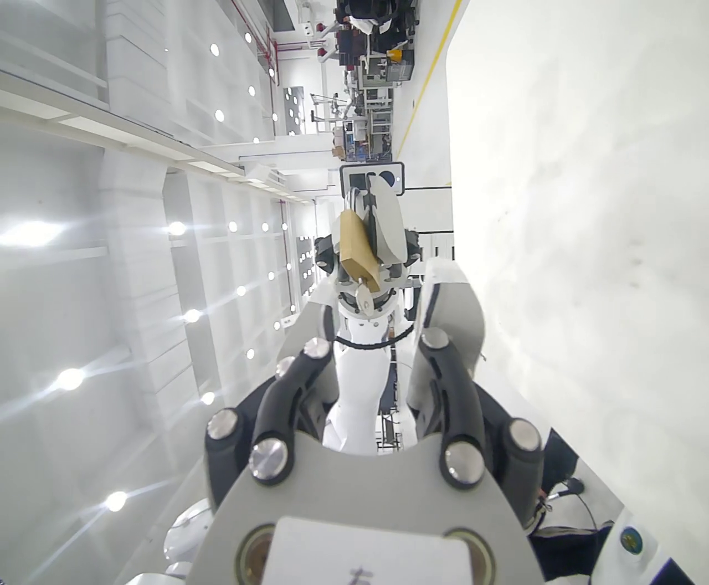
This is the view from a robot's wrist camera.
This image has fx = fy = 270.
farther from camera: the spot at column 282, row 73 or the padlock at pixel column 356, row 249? the spot at column 282, row 73
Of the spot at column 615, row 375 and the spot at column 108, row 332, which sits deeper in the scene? the spot at column 108, row 332
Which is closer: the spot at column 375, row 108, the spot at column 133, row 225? the spot at column 133, row 225
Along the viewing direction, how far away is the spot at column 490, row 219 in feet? 1.3 feet
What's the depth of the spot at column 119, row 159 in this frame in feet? 8.7 feet
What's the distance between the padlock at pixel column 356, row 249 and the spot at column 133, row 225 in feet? 12.3 feet
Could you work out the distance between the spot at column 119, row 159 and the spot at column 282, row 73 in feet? 15.9 feet
